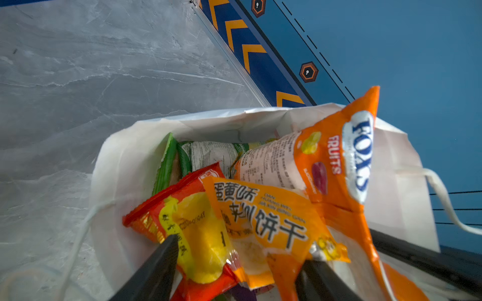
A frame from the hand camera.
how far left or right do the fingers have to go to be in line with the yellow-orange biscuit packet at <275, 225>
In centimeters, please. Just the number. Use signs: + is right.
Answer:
2.0
